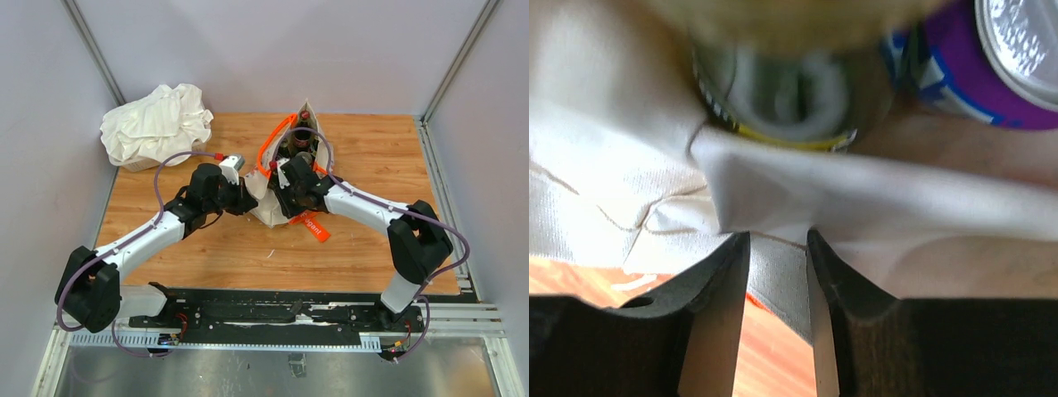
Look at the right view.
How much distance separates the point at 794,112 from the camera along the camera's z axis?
10.8 cm

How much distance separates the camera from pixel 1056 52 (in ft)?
0.25

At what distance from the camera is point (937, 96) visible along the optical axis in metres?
0.10

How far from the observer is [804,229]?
0.514 ft

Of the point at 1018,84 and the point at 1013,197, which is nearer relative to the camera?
the point at 1018,84

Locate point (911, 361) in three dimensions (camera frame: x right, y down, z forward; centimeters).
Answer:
(1.2, 1.6, 3.4)

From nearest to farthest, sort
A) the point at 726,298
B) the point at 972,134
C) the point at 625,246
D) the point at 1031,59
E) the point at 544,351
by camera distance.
the point at 544,351, the point at 1031,59, the point at 726,298, the point at 972,134, the point at 625,246

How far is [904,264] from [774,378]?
147mm

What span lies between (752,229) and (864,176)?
0.187 ft

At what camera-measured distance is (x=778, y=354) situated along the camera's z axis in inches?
9.58

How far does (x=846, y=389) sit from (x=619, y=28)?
12.8 centimetres

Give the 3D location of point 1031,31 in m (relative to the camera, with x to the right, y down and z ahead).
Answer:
(0.053, -0.038, 0.077)

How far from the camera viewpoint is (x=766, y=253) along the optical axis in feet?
0.53

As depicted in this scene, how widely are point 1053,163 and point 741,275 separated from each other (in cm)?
13.9

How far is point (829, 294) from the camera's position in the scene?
0.266ft

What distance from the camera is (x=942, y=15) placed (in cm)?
8.5

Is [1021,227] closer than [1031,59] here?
No

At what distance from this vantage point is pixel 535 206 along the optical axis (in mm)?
172

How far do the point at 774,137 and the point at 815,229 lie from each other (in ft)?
0.18

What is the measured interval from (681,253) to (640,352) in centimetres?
12.5

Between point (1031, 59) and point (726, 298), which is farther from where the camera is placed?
point (726, 298)

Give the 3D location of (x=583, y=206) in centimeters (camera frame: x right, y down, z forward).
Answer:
(-10.6, 0.4, 17.4)

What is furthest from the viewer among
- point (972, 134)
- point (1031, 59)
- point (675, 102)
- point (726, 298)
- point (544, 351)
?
point (972, 134)
